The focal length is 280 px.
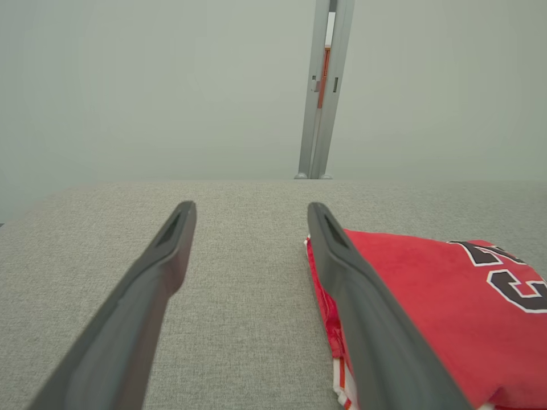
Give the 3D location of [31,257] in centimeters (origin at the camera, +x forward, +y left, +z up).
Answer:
(28.3, 27.2, -6.0)

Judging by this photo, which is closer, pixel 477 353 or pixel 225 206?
pixel 477 353

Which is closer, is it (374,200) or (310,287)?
(310,287)

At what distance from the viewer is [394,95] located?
714 mm

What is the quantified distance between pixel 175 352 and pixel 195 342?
17 mm

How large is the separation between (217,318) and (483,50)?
841 mm

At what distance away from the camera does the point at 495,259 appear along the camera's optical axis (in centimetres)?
27.1

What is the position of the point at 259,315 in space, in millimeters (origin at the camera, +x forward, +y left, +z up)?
(240, 12, -94)

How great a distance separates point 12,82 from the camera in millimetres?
591

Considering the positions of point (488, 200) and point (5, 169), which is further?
point (5, 169)

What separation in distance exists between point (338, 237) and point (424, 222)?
1.088 feet

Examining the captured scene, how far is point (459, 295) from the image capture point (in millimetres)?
236

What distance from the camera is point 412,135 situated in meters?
0.77

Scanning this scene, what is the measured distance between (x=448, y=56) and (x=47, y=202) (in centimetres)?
89.1

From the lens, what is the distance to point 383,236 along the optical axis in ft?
0.91

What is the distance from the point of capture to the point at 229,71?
2.127 feet

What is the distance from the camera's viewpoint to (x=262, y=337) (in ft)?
0.74
